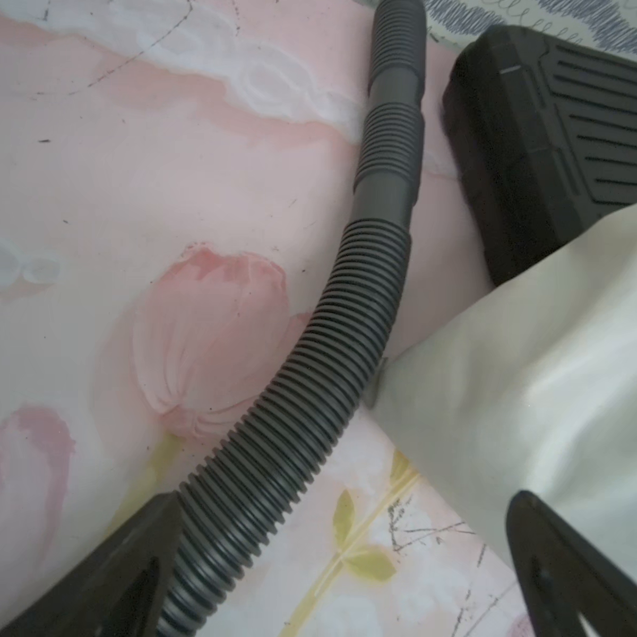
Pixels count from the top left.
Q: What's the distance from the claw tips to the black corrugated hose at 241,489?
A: About 7.4 centimeters.
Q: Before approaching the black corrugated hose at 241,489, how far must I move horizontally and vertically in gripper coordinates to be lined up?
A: 4.3 centimeters left; 4.4 centimeters down.
